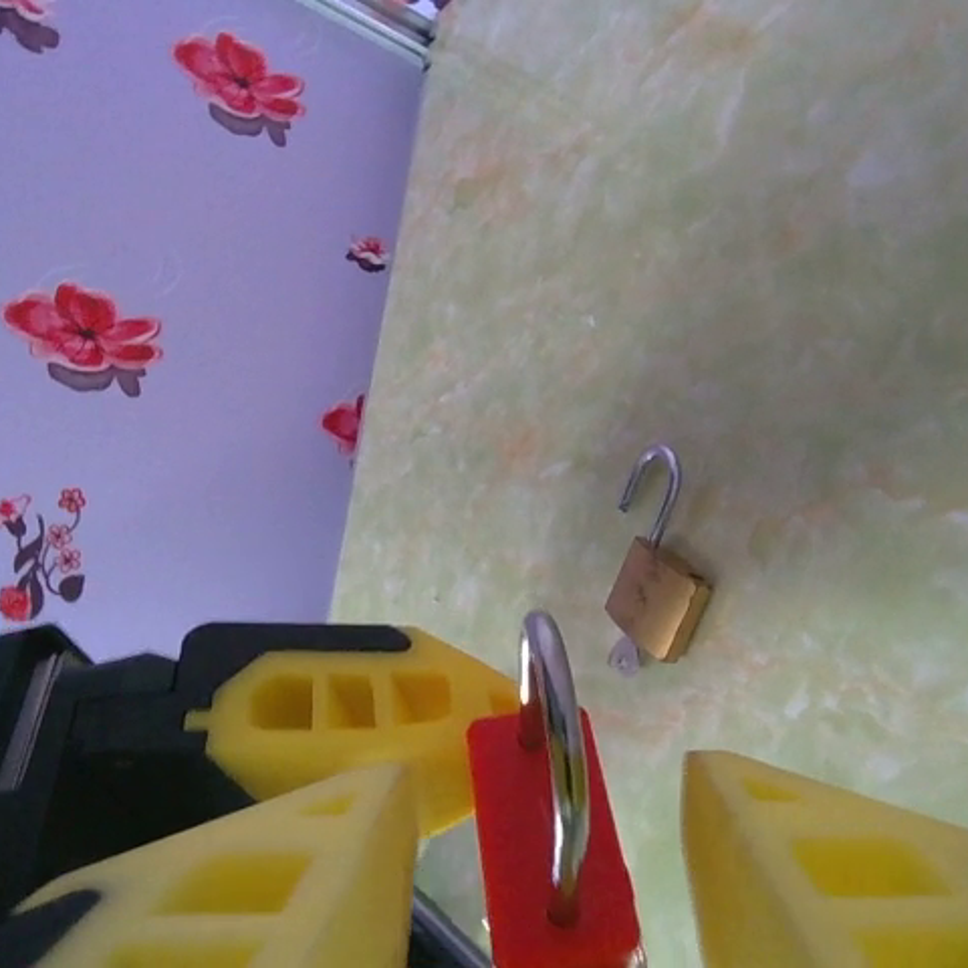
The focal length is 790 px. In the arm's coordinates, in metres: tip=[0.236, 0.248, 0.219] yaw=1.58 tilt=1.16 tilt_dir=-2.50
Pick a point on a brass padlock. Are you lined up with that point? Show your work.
Brass padlock: at (658, 599)
Going straight down, the gripper lands: right of the picture
Error right in the picture ≈ -0.161 m
Error up in the picture ≈ 0.085 m
Picture right, in the arm's axes = (cos(yaw), sin(yaw)) = (cos(1.58), sin(1.58)) = (-0.009, 1.000)
Picture up, in the arm's axes = (-sin(yaw), cos(yaw)) = (-1.000, -0.009)
Move = error right × picture right + error up × picture up = -0.161 × (-0.009, 1.000) + 0.085 × (-1.000, -0.009) = (-0.084, -0.162) m
Target = tip + move = (0.236, 0.248) + (-0.084, -0.162) = (0.152, 0.086) m
Length of the move = √((-0.084)² + (-0.162)²) = 0.182 m
Lined up (within 0.02 m)? 0.182 ≥ 0.02, so no
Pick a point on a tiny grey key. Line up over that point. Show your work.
Tiny grey key: at (624, 652)
Going straight down, the gripper lands: right of the picture
Error right in the picture ≈ -0.201 m
Error up in the picture ≈ 0.070 m
Picture right, in the arm's axes = (cos(yaw), sin(yaw)) = (cos(1.58), sin(1.58)) = (-0.009, 1.000)
Picture up, in the arm's axes = (-sin(yaw), cos(yaw)) = (-1.000, -0.009)
Move = error right × picture right + error up × picture up = -0.201 × (-0.009, 1.000) + 0.070 × (-1.000, -0.009) = (-0.068, -0.202) m
Target = tip + move = (0.236, 0.248) + (-0.068, -0.202) = (0.168, 0.046) m
Length of the move = √((-0.068)² + (-0.202)²) = 0.213 m
Already lined up (within 0.02 m)? 0.213 ≥ 0.02, so no
